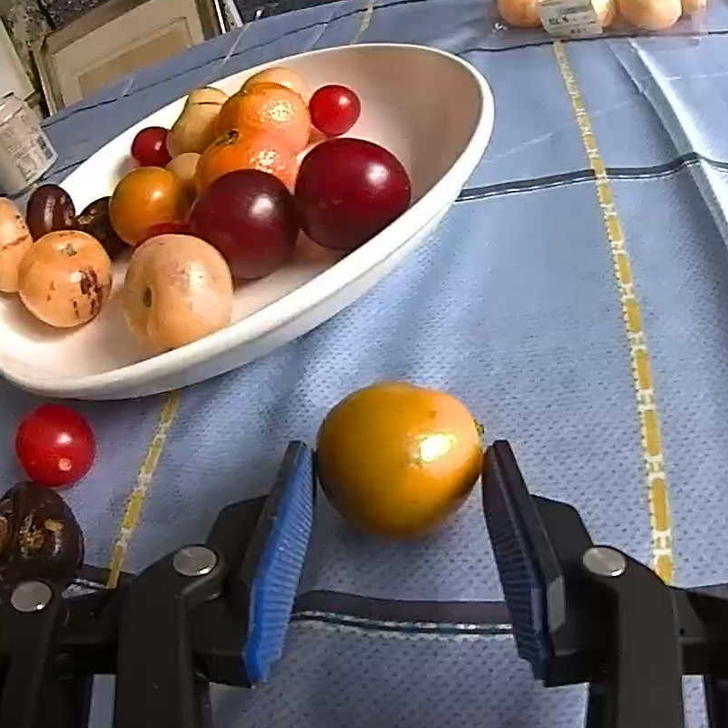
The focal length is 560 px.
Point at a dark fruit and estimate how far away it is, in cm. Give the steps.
Pixel: (352, 189)
Edges: (300, 224), (393, 155)
Size in pixels = sqrt((393 - 300)**2 + (224 - 155)**2) = 116 px
Real size ~ 4.0 cm
Depth = focal length * real size / size in pixels = 560 * 4.0 / 116 = 19.3 cm
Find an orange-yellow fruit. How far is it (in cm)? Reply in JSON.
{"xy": [397, 449], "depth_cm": 11.5}
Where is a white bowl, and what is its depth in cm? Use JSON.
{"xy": [427, 108], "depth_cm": 25.2}
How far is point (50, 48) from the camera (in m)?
1.23
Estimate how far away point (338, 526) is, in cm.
13.9
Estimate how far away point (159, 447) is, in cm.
17.6
